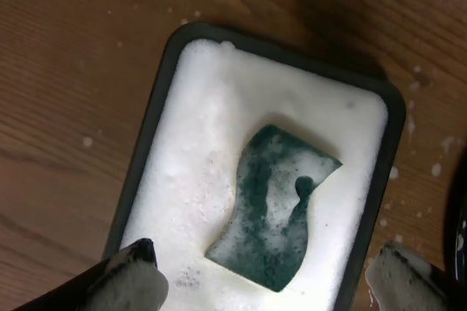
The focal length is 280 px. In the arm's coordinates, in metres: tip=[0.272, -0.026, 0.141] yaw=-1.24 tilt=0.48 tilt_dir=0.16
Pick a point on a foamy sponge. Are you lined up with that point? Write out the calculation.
Foamy sponge: at (270, 207)
Going straight down, the gripper lands at: (253, 203)
Offset right in the image ~ 0.013 m
Offset up in the image ~ -0.003 m
Image right, in the arm's axes = (cos(yaw), sin(yaw)) = (cos(-1.24), sin(-1.24)) = (0.325, -0.946)
Image up, in the arm's axes = (-sin(yaw), cos(yaw)) = (0.946, 0.325)
Move = offset right * image right + offset up * image up = 0.013 * (0.325, -0.946) + (-0.003) * (0.946, 0.325) = (0.001, -0.013) m
Target = tip + move = (0.272, -0.026) + (0.001, -0.013) = (0.273, -0.039) m
Length of the move = sqrt(0.001**2 + (-0.013)**2) = 0.013 m
Lined up (within 0.02 m)? 0.013 < 0.02, so yes
